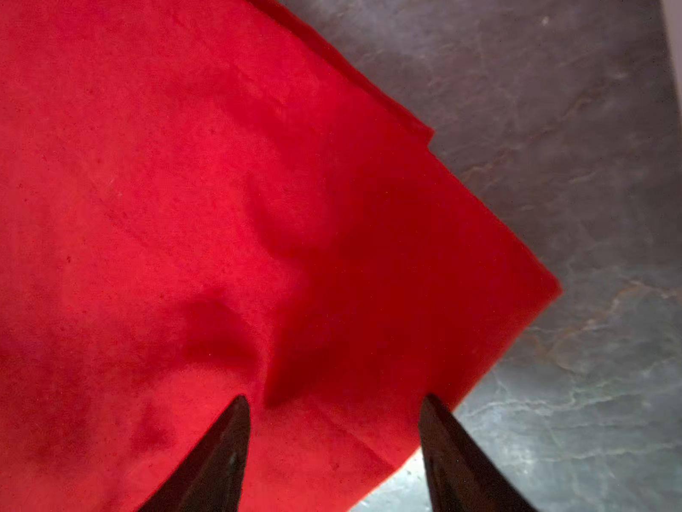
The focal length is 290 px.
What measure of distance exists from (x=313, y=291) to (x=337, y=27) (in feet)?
0.331

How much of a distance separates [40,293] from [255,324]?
0.095 meters

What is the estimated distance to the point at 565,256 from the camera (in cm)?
10.8

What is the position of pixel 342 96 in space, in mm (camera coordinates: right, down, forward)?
(0, -58, 110)

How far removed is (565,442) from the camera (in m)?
0.112

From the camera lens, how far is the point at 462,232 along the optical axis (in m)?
0.111

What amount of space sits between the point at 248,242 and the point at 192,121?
0.156 ft

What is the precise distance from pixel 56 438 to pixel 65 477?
0.017 metres

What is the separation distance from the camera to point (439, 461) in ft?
0.269

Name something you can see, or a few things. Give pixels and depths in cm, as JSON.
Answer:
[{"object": "red shorts", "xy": [148, 221], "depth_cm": 11.0}]

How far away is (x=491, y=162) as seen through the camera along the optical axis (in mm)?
111

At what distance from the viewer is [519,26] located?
10.7 cm

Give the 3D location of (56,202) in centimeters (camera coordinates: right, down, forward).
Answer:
(-12.0, -2.1, 11.5)

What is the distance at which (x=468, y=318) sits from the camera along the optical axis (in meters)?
0.113

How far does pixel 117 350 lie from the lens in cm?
11.6
